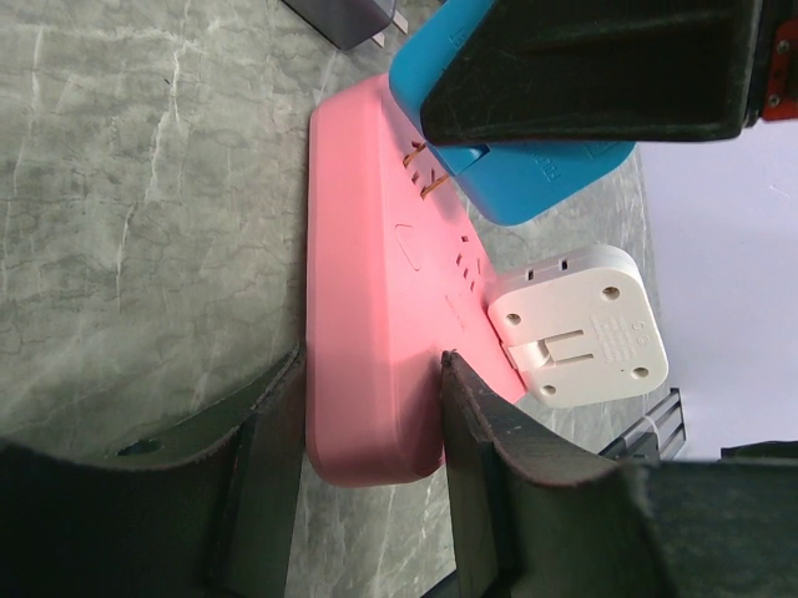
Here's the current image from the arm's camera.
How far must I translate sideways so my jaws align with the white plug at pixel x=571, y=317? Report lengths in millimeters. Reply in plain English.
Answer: My estimate is 72 millimetres right.
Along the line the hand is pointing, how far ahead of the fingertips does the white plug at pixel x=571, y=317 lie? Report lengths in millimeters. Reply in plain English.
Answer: I'd say 33 millimetres.
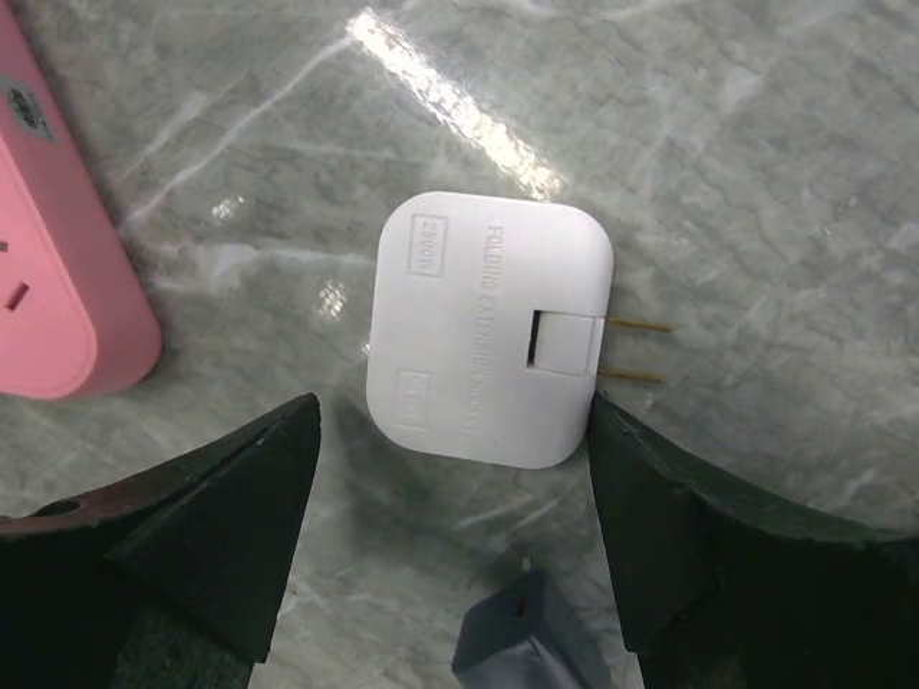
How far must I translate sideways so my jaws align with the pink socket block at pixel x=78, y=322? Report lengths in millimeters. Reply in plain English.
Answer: My estimate is 91 millimetres left.
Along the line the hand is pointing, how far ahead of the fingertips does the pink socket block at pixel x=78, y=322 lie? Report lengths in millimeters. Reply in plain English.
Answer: I'd say 9 millimetres.
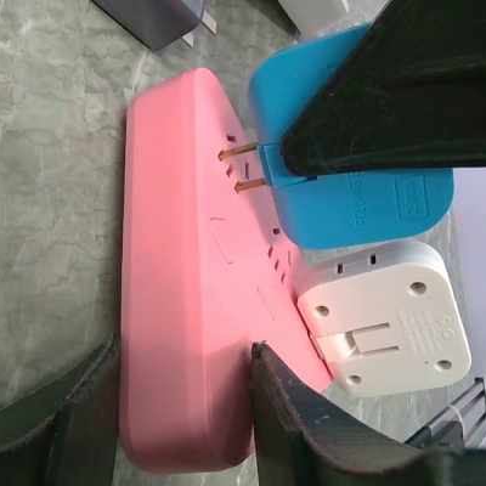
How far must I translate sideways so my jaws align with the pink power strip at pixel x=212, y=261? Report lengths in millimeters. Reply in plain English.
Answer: My estimate is 7 millimetres right.
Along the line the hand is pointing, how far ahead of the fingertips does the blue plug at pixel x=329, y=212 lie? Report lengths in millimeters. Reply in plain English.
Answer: I'd say 40 millimetres.
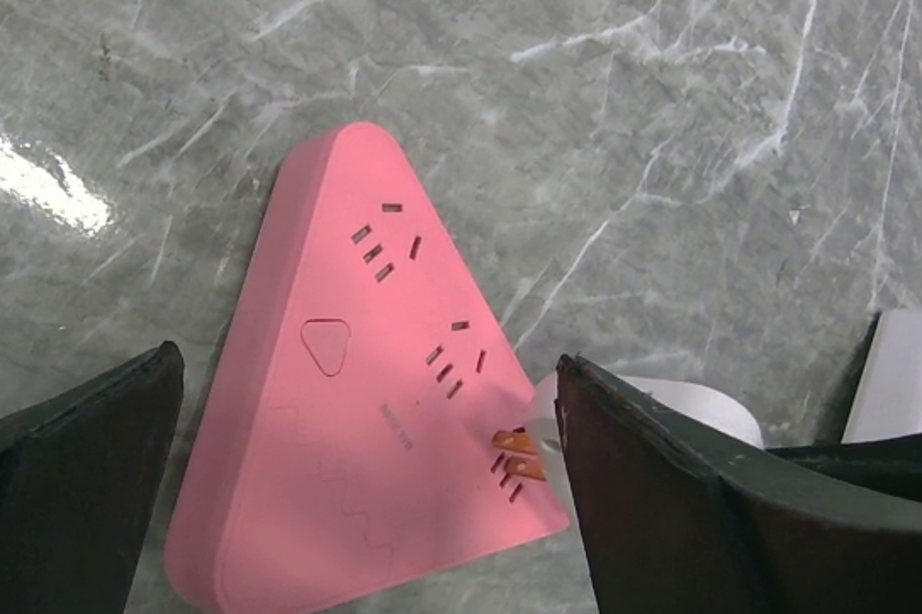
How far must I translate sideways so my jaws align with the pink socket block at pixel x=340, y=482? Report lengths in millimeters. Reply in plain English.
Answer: My estimate is 7 millimetres left.
